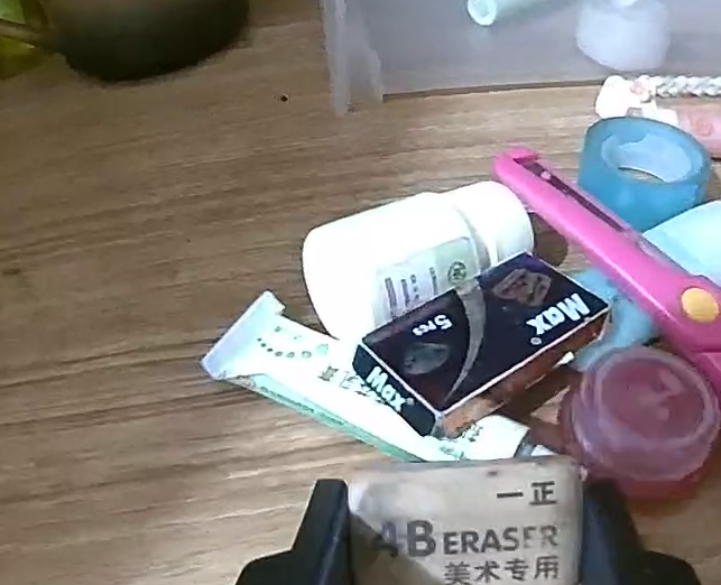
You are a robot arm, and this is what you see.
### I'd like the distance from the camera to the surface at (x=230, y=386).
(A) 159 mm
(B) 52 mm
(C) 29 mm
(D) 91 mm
(A) 159 mm

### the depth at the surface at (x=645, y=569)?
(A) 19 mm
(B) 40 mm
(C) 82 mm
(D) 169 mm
(C) 82 mm

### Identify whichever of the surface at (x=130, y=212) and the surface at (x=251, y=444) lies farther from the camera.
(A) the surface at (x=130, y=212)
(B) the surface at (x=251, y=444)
(A) the surface at (x=130, y=212)

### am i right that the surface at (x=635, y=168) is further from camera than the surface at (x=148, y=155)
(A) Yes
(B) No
(B) No

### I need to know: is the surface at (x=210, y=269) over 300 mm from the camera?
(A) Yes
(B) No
(B) No

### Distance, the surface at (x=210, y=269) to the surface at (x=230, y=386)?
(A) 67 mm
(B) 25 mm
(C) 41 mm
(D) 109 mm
(C) 41 mm

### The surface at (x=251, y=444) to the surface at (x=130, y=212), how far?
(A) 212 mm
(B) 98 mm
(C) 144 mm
(B) 98 mm

